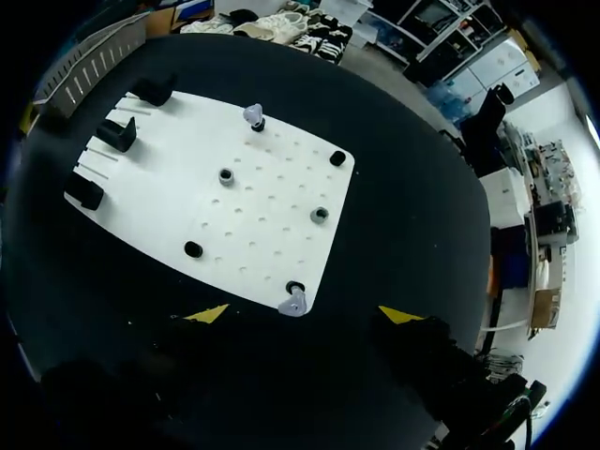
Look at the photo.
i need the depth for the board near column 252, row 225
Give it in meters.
0.147
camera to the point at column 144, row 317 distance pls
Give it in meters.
0.115
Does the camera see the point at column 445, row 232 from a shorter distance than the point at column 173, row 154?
No.
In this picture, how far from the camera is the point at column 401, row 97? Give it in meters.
1.515
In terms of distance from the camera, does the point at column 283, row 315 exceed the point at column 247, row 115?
Yes.
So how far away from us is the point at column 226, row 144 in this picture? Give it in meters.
0.150
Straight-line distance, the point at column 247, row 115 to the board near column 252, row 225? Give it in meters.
0.087
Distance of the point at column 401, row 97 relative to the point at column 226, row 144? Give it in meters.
2.213
